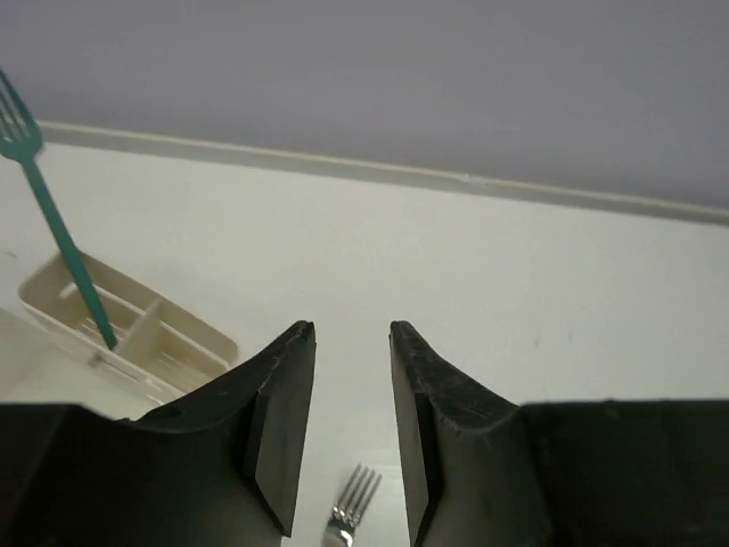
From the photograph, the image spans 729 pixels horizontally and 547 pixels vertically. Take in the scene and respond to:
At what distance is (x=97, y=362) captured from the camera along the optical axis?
0.983 ft

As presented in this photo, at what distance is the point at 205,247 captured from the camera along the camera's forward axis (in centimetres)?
44.0

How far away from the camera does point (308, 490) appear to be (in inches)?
14.26

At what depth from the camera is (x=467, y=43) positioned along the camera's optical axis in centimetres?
41.6

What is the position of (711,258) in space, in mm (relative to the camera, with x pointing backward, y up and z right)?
(-607, 30, 473)

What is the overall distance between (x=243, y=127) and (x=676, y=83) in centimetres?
46.6

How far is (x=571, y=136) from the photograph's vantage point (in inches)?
20.69

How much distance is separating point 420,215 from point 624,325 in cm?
27.1

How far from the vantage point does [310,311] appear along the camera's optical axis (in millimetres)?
435

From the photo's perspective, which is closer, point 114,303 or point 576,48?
point 114,303

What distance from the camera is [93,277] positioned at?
273mm

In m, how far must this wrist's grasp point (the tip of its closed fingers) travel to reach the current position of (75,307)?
0.222

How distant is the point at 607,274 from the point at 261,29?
0.474 m

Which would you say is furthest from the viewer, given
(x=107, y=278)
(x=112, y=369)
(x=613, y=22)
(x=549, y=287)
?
(x=549, y=287)

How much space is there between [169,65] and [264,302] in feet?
0.810

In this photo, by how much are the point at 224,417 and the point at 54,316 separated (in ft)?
0.869

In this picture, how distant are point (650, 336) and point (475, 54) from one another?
0.376 metres

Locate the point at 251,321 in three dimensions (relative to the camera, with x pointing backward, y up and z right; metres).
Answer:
(-0.416, -0.039, -0.109)

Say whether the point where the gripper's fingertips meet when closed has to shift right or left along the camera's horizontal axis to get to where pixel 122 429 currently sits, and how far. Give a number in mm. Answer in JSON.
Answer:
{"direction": "left", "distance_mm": 17}

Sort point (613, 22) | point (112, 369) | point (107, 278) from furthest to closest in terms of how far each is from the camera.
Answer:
point (613, 22) > point (112, 369) > point (107, 278)

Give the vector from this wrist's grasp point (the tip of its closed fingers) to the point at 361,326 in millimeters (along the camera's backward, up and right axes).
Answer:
(-291, -30, 0)

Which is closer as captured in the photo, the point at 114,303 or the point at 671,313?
the point at 114,303

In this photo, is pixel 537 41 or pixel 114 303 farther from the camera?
pixel 537 41

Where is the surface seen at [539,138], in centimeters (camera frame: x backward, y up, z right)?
(-52.8, 16.8, 20.4)

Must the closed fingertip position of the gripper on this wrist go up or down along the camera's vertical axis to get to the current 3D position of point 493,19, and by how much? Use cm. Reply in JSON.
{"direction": "up", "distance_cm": 24.9}

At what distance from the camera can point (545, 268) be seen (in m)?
0.529

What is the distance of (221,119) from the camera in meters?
0.488
